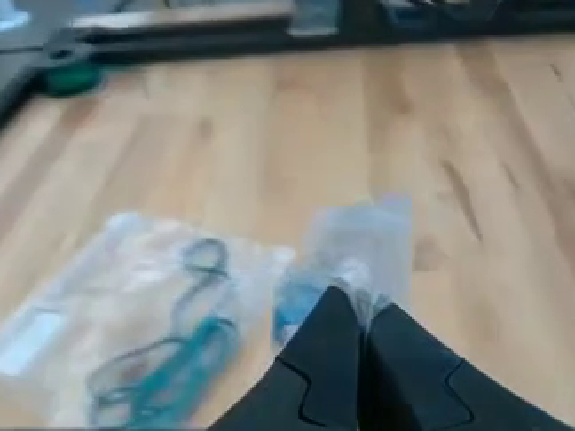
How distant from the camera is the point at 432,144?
47.0 cm

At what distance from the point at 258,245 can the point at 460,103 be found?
24.6 cm

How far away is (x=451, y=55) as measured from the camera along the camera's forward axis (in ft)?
1.944

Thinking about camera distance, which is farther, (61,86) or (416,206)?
(61,86)

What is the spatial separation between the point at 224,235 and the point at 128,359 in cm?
11.4

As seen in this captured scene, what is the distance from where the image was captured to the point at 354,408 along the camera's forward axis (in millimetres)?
63

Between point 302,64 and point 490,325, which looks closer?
point 490,325

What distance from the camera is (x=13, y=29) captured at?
10.267 ft

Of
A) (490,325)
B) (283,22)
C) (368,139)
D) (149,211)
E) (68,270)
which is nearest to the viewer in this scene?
(490,325)

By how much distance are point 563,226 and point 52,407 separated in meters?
0.331

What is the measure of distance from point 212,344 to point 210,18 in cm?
50.2

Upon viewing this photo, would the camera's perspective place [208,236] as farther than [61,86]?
No

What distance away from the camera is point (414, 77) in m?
0.567

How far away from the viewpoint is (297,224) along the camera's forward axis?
0.411 meters

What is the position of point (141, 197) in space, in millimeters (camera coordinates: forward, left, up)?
(458, 115, 14)

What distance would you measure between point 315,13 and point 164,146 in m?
0.272

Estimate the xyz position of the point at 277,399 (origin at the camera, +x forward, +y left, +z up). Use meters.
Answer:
(0.063, 0.001, -0.020)

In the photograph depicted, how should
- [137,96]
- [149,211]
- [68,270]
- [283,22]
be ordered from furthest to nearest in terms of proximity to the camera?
[283,22] → [137,96] → [149,211] → [68,270]

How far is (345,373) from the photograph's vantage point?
7.0 cm

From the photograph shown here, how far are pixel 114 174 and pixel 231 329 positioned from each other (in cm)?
21.7

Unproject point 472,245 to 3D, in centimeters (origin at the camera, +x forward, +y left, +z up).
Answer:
(37.2, -12.1, -2.0)

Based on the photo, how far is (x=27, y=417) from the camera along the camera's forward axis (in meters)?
0.308

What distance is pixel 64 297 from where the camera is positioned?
37.7 cm
